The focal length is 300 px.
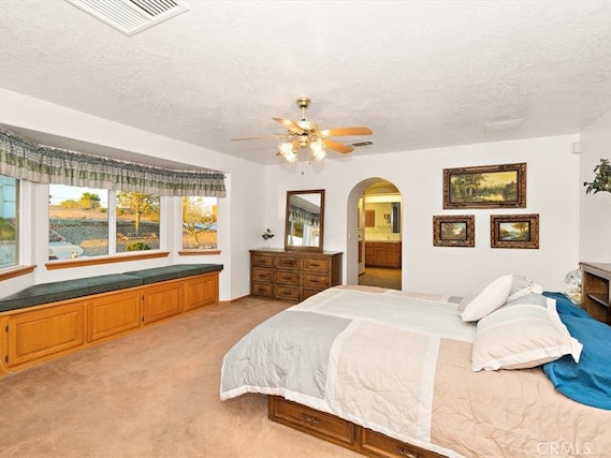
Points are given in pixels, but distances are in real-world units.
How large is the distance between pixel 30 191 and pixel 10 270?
0.96 meters

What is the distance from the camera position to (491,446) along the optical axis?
1.45 meters

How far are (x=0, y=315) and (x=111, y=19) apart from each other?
2764mm

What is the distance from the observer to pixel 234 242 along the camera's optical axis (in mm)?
5314

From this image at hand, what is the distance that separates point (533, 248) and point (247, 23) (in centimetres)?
457

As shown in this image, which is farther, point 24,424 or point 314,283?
point 314,283

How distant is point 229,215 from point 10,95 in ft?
10.0

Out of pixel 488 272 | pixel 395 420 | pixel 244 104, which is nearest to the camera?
pixel 395 420

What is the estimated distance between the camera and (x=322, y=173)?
563cm

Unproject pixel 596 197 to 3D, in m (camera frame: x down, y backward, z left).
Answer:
(-0.35, -3.45, -3.29)

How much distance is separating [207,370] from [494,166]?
4.59m

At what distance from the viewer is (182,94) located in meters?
2.74

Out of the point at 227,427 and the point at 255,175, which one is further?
the point at 255,175

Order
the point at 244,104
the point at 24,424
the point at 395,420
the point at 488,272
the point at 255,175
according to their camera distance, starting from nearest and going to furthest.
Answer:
1. the point at 395,420
2. the point at 24,424
3. the point at 244,104
4. the point at 488,272
5. the point at 255,175

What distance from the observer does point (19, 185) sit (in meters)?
3.33

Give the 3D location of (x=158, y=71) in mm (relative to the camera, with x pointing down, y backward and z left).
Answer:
(-1233, -2307, 1152)

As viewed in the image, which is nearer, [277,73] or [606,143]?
[277,73]

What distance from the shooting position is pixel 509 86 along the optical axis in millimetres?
2580

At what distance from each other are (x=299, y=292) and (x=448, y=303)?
113 inches

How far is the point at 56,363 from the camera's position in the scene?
294 cm

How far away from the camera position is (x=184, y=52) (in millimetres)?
2044

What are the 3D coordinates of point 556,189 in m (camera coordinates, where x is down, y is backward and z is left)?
(-0.53, -4.09, -3.38)

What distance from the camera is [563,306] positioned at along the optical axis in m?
2.38
